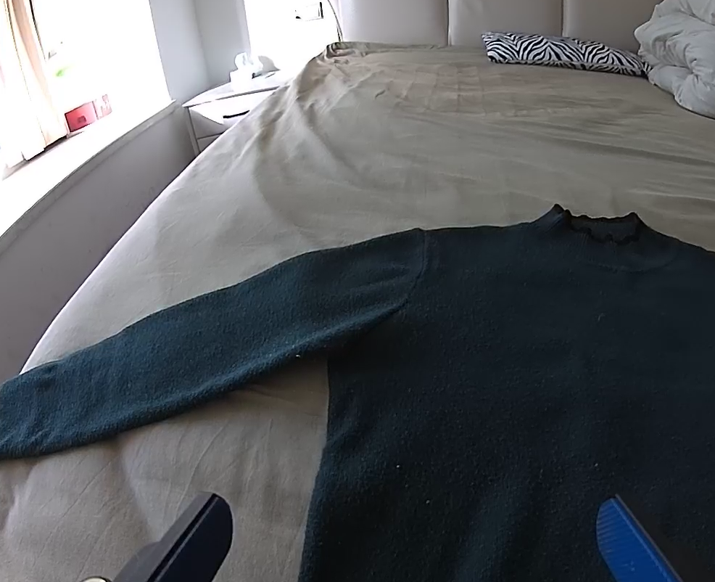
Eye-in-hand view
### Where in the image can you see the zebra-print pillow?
(565, 54)

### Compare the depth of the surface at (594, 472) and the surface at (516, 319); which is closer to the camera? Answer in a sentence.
That's the surface at (594, 472).

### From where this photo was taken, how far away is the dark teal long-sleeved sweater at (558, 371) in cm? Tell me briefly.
Depth: 28.4 cm.

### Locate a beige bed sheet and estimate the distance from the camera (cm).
(412, 154), 62.9 cm

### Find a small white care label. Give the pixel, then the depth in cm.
I can't tell, because I don't see any small white care label.

